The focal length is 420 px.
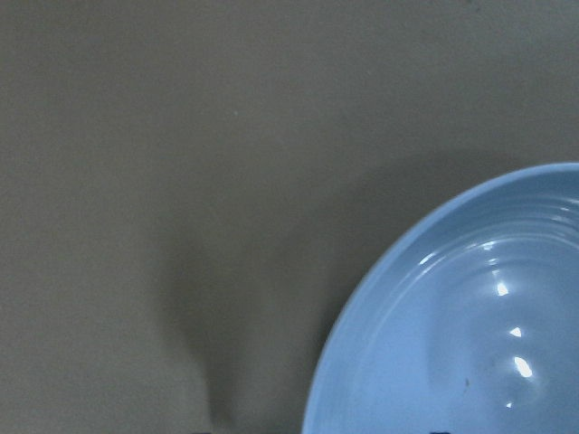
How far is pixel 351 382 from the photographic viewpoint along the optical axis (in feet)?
0.52

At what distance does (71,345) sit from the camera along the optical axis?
0.14 m

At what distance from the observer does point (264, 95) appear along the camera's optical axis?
5.89 inches

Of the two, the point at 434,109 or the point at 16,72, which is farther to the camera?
the point at 434,109

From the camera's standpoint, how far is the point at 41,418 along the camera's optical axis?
144 mm

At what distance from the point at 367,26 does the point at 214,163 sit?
7.6 centimetres

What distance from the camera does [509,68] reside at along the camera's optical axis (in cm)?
17.0

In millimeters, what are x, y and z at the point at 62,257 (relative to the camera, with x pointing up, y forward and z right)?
(-13, 140, -76)

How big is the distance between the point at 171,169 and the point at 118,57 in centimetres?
4.0

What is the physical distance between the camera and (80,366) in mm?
145

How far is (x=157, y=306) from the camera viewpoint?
0.15 m

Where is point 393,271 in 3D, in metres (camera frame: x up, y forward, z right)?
(-0.019, 0.157, 0.039)

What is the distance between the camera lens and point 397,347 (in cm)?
16.3

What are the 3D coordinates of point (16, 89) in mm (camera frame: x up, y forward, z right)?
(41, 132, -86)

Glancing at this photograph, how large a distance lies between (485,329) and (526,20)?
12.6 centimetres

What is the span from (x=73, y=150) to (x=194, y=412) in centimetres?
10.2

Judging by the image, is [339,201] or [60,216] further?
[339,201]

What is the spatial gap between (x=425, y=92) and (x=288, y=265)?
8.5cm

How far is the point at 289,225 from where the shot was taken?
15.7 centimetres

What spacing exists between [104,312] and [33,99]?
0.07 metres
